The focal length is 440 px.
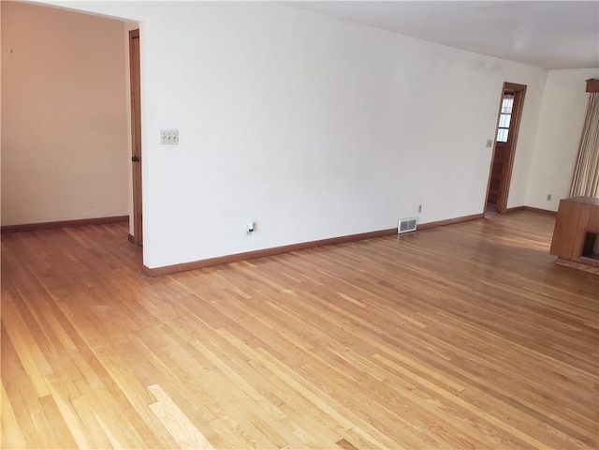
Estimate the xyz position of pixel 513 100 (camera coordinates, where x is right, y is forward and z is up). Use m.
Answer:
(3.68, 7.53, 2.13)

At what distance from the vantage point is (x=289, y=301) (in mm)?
3508

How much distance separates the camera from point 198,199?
3969mm

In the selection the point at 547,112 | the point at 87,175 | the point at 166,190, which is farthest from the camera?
the point at 547,112

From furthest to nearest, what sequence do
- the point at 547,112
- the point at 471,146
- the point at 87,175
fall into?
the point at 547,112, the point at 471,146, the point at 87,175

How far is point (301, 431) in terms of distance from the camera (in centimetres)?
206

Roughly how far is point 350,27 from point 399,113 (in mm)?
1280

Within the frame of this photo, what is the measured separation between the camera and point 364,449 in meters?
1.96

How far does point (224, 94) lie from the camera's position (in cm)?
392

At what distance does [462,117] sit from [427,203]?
137 centimetres

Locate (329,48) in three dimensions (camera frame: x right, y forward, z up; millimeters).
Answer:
(320, 4602, 1856)

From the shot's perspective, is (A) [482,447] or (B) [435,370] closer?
(A) [482,447]

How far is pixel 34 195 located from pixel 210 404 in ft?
13.3

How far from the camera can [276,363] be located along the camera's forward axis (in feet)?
8.59

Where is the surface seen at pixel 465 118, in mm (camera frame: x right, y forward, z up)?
(2434, 6406, 1556)

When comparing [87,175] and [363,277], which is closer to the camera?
[363,277]

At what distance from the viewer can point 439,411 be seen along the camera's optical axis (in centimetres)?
227

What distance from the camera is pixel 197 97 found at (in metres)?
3.76

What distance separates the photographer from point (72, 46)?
5.00 m

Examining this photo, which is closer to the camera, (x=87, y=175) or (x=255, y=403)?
(x=255, y=403)

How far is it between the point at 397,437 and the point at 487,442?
1.40 ft

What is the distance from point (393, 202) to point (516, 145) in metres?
3.34

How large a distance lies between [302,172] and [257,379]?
268 cm
